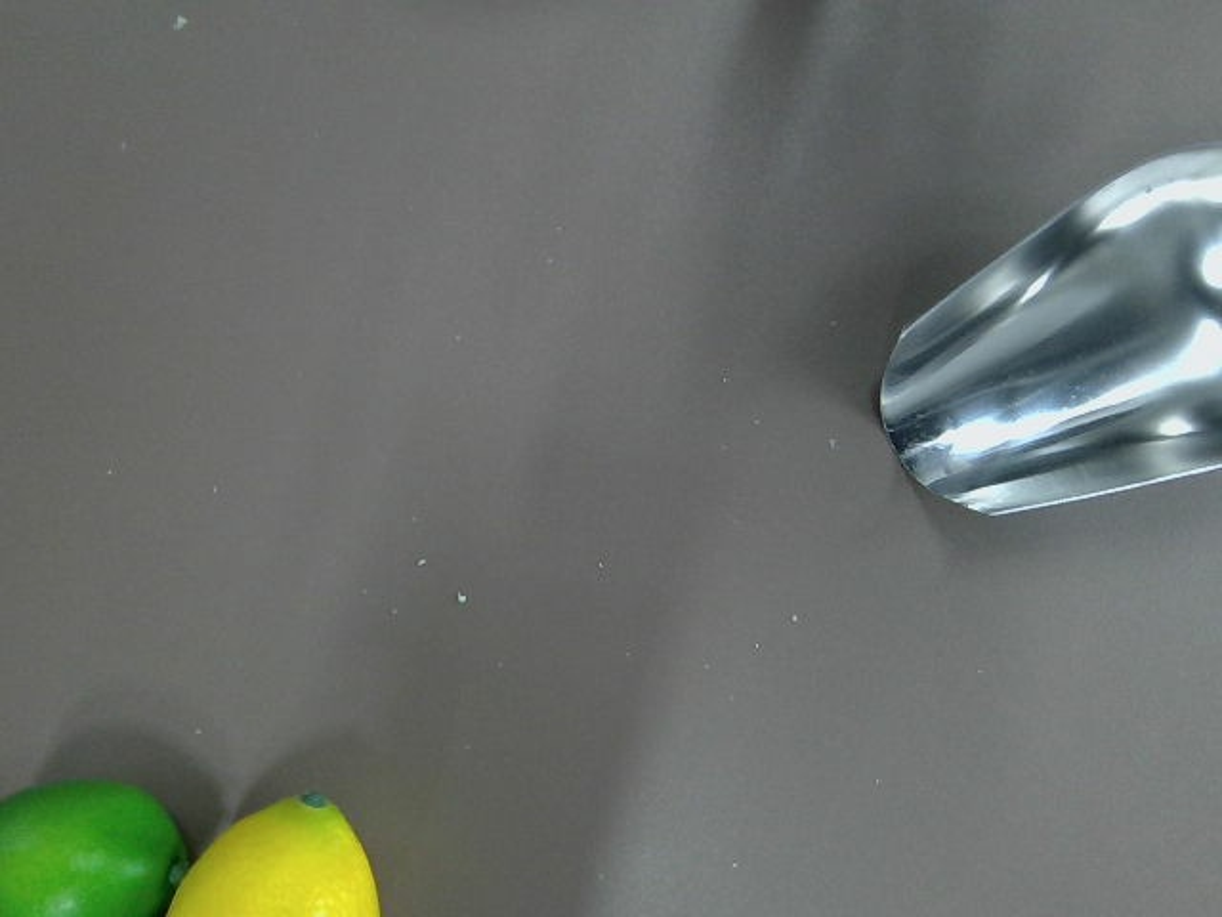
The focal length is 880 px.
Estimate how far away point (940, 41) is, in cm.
32.2
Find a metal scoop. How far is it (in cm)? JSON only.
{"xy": [1058, 381], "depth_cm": 29.8}
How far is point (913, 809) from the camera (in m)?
0.31
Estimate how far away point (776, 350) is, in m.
0.32
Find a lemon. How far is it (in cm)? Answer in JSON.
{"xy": [291, 860], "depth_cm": 27.8}
